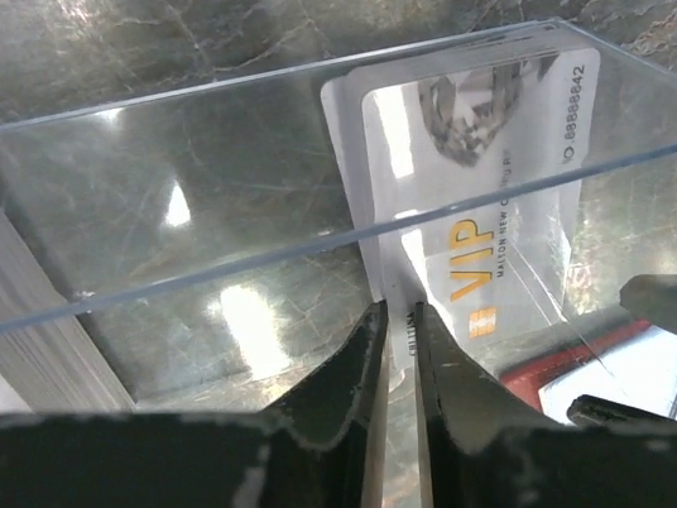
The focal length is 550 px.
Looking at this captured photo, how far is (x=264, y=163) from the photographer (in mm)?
131

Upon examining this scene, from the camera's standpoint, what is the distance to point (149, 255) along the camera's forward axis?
141 millimetres

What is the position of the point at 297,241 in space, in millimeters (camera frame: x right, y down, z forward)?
(-10, -3, 147)

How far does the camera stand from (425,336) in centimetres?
11.5

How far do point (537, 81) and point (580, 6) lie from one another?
1.15 inches

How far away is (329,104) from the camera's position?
4.94 inches

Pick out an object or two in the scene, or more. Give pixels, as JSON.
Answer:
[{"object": "clear plastic case", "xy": [244, 182]}]

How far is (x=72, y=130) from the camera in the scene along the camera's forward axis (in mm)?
119

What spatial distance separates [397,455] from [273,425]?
0.668 feet

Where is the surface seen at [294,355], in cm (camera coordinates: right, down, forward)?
(-1.3, 3.1, 17.3)

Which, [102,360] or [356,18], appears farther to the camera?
[102,360]

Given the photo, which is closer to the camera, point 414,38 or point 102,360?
point 414,38

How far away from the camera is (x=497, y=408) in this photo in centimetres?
7.7

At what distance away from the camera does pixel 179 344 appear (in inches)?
6.33

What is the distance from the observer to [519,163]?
4.82 inches

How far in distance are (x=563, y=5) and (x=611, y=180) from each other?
5.7 cm

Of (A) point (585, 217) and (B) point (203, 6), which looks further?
(A) point (585, 217)

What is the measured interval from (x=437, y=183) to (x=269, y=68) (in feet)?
0.14
